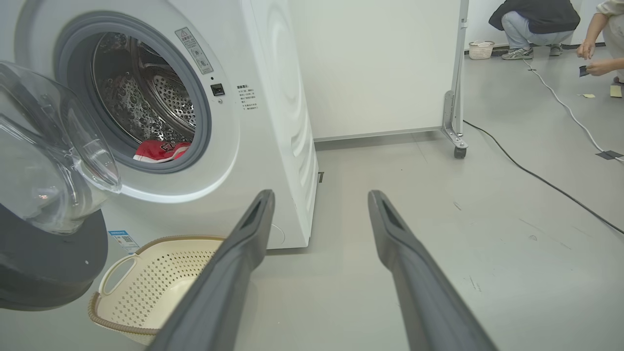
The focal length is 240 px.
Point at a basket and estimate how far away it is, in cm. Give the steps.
Pixel: (130, 310)
Edges: (112, 329), (179, 236)
Span in pixels = √((179 - 112)² + (329 - 236)²) = 115 px
Real span ≈ 25.2 cm
Depth = focal length × real span / span in pixels = 240 × 25.2 / 115 = 52.6 cm
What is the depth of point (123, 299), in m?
0.538
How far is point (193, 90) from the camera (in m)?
0.460
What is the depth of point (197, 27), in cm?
38.5
